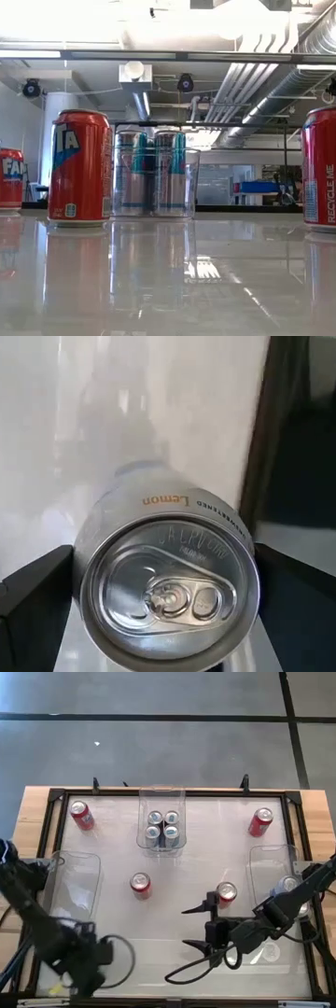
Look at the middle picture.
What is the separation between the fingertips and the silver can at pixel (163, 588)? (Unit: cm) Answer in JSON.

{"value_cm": 2.2}

